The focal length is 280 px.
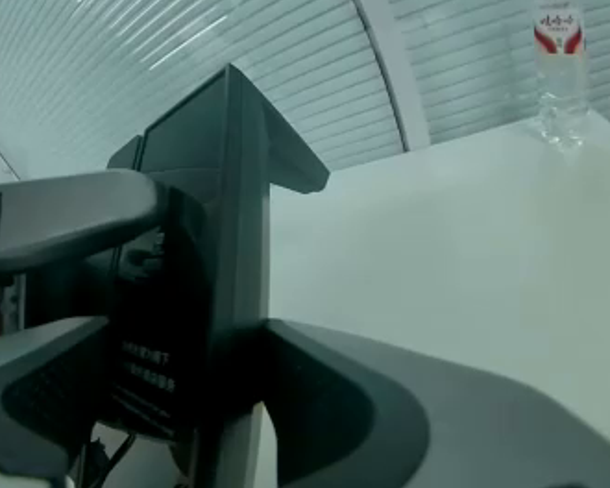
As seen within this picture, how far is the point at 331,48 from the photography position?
1.168 feet

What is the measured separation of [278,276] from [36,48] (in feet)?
2.236

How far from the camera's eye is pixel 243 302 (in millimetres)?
104

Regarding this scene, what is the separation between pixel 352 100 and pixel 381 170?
0.118 metres

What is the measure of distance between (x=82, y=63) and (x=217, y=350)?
1.972 feet

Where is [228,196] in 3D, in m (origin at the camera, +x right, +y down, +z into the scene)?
(-0.028, -0.017, 0.100)

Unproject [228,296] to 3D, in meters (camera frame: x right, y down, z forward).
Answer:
(-0.027, 0.020, 0.100)

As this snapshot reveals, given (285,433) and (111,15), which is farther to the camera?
(111,15)

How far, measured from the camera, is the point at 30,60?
324 millimetres

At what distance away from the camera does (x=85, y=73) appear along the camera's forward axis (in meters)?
0.363

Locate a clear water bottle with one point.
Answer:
(561, 45)

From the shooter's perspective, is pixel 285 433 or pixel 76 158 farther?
pixel 76 158

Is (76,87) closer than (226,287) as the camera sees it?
No

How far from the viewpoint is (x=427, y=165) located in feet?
1.377

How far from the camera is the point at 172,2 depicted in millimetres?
291

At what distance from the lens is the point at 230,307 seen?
0.100 metres

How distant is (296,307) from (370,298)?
0.085 m

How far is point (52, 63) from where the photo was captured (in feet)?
1.112
